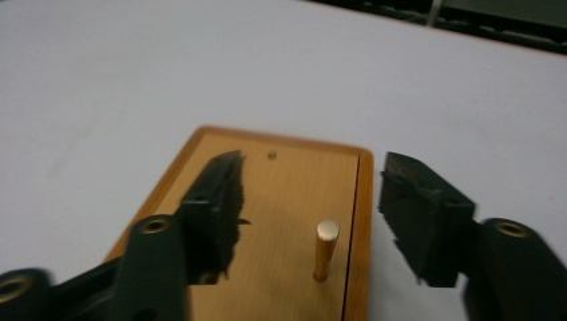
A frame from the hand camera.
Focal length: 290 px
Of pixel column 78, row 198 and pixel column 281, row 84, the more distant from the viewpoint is pixel column 281, row 84.
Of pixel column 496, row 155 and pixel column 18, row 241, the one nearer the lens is pixel column 18, row 241.
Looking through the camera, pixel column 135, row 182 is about 0.20 m away.
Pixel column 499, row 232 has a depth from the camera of 0.06 m.
